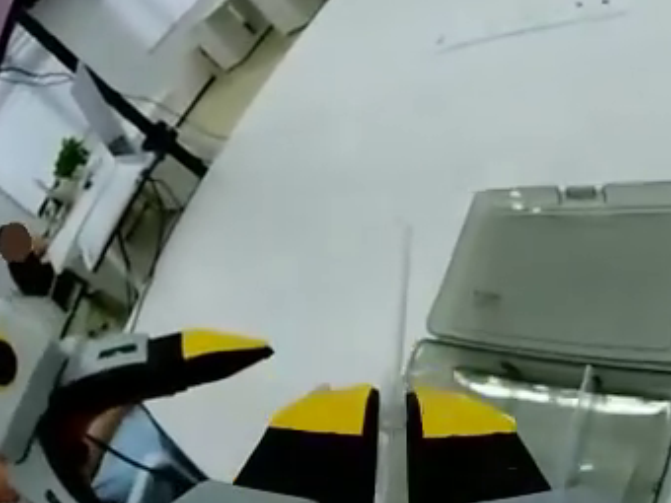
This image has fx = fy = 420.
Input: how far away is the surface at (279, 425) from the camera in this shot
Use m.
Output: 0.087 metres
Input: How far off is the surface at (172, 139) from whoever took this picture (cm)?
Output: 91.4 centimetres
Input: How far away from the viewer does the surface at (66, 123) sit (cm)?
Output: 391.7 centimetres
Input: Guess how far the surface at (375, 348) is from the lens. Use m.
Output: 0.326 metres
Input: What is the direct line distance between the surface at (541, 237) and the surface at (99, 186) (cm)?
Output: 222.2 centimetres
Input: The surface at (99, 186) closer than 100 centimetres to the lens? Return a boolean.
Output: False
